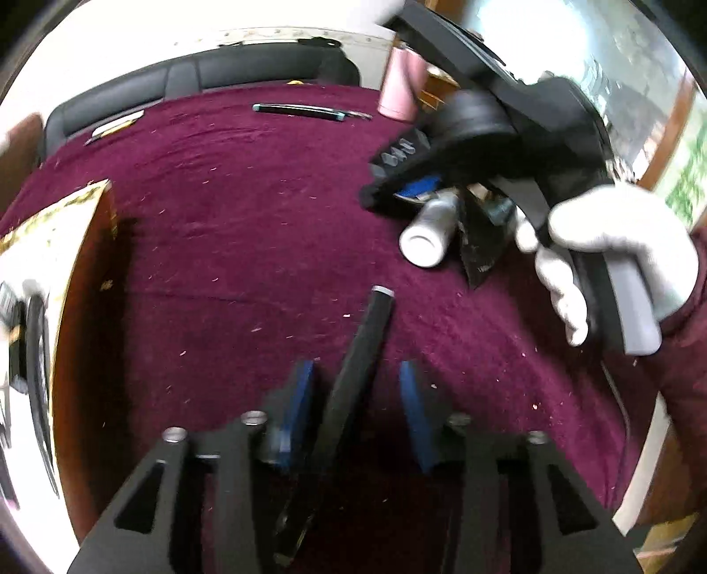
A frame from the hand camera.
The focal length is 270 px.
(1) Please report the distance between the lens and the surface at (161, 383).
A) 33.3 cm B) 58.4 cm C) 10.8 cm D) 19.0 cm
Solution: C
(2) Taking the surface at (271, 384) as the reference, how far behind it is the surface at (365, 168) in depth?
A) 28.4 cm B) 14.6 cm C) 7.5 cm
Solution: B
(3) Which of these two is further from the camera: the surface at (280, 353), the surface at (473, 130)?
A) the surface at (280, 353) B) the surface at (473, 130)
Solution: A
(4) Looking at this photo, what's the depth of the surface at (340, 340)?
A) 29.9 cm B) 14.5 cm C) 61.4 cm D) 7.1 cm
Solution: B
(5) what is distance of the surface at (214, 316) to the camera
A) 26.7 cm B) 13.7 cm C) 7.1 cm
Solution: B
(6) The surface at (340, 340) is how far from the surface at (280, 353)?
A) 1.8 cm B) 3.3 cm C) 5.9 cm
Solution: B
